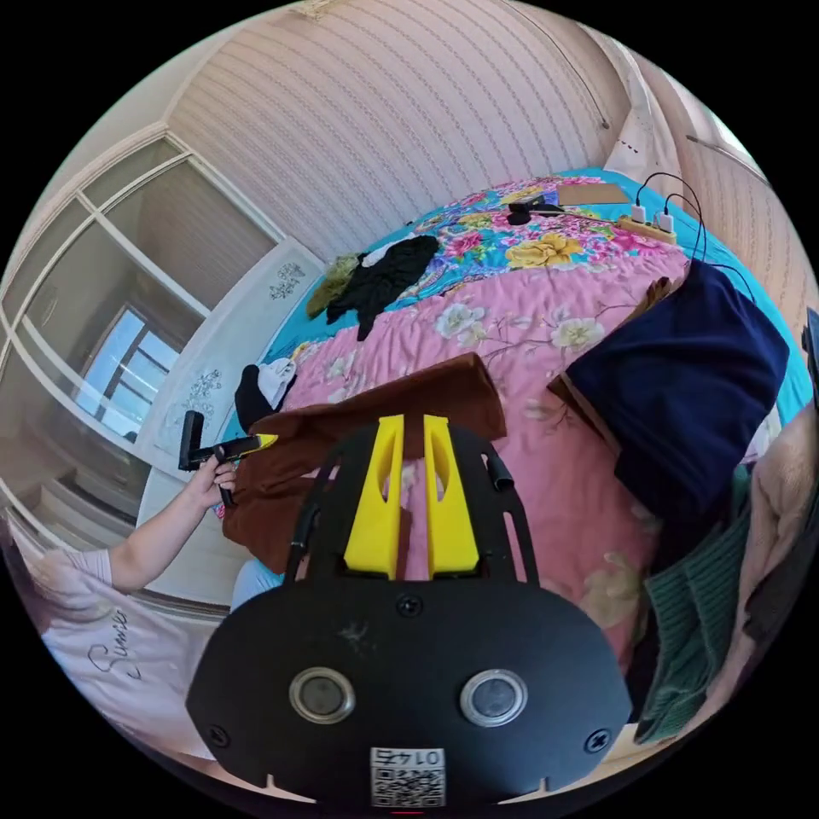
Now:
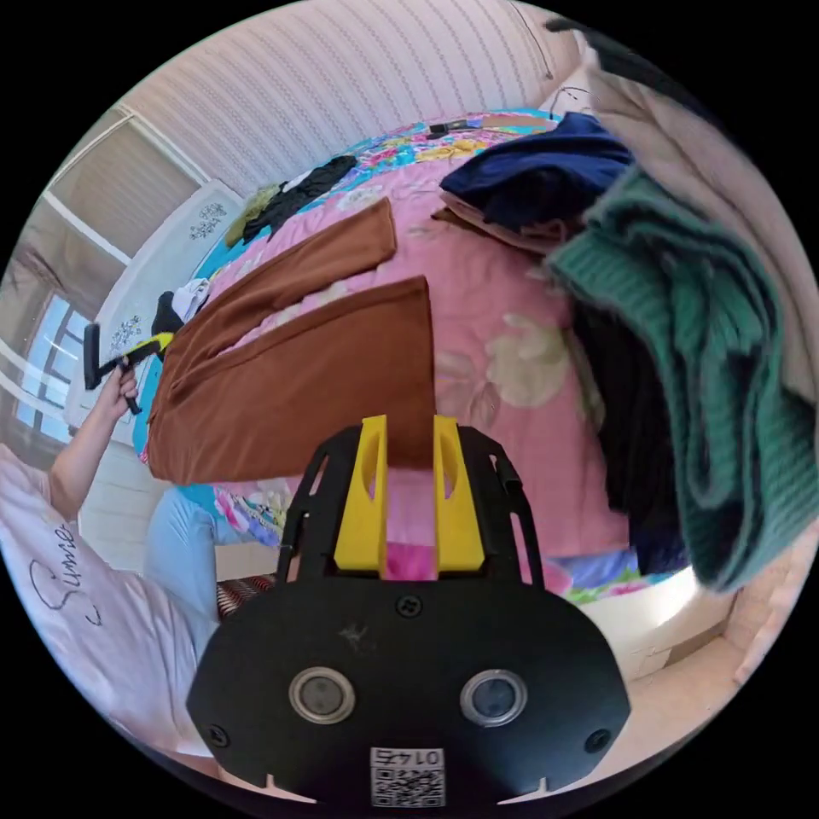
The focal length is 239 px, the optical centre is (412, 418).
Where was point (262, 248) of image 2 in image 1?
[353, 347]
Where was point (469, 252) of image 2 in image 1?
[588, 466]
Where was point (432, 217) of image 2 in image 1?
[550, 391]
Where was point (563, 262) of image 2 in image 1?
[653, 594]
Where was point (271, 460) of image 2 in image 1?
hidden
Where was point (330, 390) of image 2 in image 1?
hidden
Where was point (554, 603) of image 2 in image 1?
on the gripper
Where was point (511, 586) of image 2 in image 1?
on the gripper
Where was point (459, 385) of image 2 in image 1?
hidden
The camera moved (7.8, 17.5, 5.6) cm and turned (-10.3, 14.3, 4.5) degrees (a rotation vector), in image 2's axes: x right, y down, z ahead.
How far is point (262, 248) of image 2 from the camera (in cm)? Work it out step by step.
Match in image 1: (353, 347)
Lens distortion: too large to triangulate
Depth by eye ≈ 48.0 cm
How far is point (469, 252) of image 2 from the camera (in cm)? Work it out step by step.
Match in image 1: (588, 466)
Lens distortion: too large to triangulate
Depth by eye ≈ 21.9 cm
